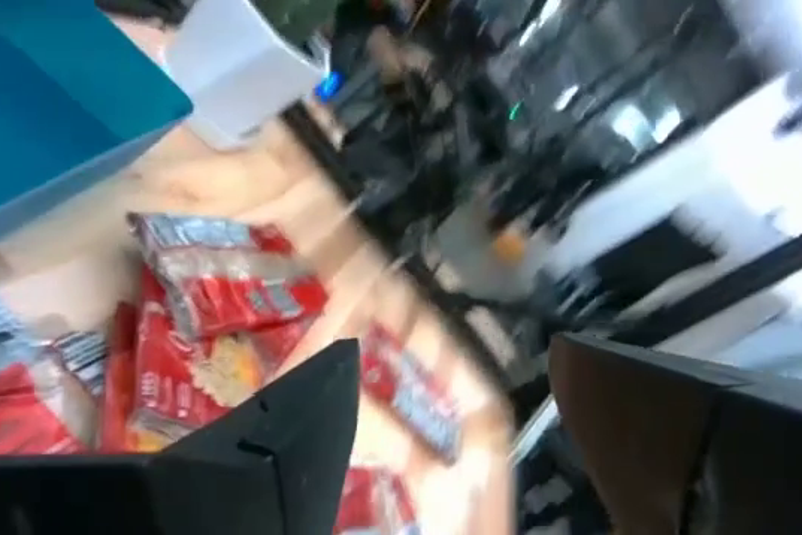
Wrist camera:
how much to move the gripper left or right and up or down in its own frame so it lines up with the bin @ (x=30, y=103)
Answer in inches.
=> 11.5 to the left, 2.1 up
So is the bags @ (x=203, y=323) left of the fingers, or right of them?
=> left
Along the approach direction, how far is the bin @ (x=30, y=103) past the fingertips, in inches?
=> 11.0
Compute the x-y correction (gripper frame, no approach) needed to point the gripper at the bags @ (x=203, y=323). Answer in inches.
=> 5.9 to the left, 3.5 down
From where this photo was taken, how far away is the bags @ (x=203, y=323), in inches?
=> 12.9
